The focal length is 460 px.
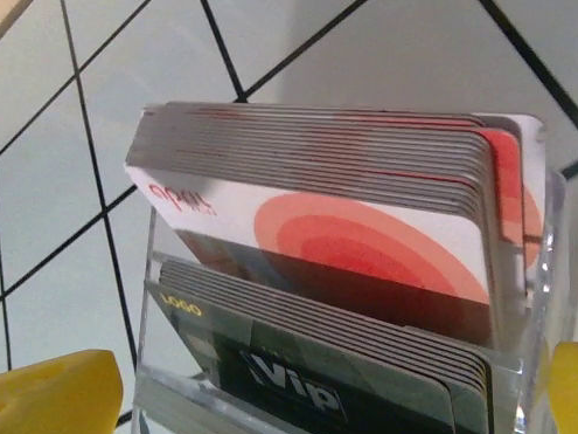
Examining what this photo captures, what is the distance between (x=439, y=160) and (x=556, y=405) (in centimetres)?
5.7

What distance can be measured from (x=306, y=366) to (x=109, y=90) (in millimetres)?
218

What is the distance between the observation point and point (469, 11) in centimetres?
15.2

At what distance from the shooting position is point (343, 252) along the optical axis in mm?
93

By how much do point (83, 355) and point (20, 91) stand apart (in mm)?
300

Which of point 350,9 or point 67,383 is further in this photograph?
point 350,9

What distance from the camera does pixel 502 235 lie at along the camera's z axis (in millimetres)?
82

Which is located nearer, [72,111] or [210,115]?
[210,115]

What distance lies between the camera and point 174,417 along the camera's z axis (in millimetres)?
120

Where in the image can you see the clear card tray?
[217,413]

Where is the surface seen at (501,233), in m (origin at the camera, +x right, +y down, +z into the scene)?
(0.039, 0.003, 0.081)

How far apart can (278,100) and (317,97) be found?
1.9cm

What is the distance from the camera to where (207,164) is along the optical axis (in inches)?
3.86

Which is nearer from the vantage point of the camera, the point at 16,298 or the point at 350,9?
the point at 350,9

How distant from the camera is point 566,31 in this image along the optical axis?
133mm

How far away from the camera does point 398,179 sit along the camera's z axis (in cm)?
7.4

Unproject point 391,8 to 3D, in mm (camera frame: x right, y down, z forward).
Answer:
(39, -79, 170)

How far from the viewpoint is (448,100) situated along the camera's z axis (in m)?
0.15
